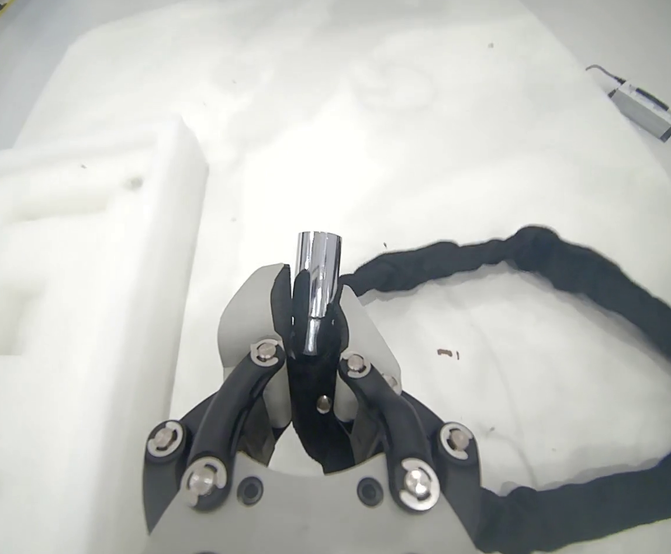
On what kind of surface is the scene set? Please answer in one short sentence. The scene is set on a flat, white surface with a few small dark specks on it.
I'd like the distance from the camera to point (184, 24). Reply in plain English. The camera sees point (184, 24) at a depth of 0.35 m.
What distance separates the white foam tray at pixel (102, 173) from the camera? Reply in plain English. Along the camera's viewing axis, the white foam tray at pixel (102, 173) is 0.19 m out.
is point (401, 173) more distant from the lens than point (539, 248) yes
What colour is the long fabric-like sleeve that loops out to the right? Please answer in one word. Black
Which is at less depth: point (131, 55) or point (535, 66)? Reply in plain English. Between point (131, 55) and point (535, 66), the one that comes first in depth is point (535, 66).
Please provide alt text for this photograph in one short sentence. A robotic gripper holds a shiny metal cylindrical object with a black lock chain or cable cover attached to it.
